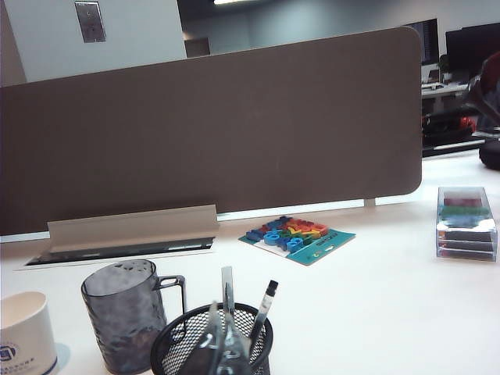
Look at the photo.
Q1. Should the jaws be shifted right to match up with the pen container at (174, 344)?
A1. No

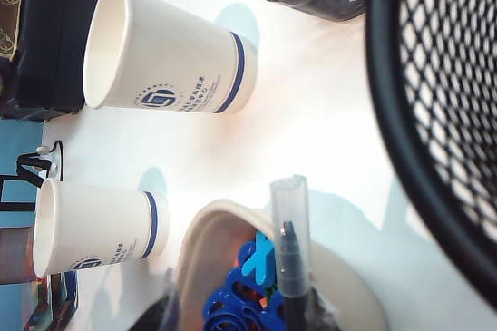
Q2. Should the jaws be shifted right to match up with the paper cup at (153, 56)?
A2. No

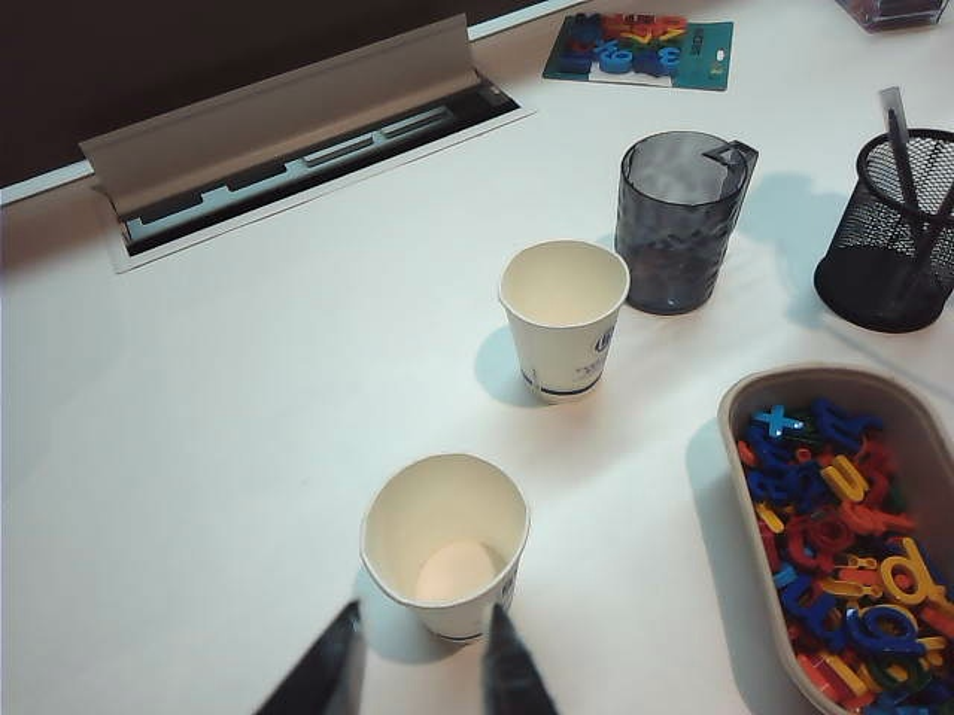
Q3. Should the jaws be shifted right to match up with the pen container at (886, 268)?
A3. Yes

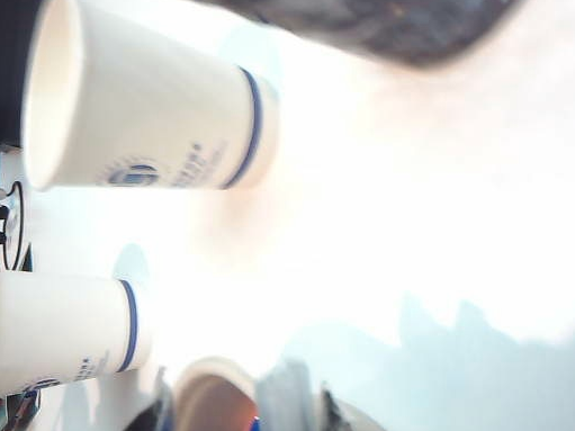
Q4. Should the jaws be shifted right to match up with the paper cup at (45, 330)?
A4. No

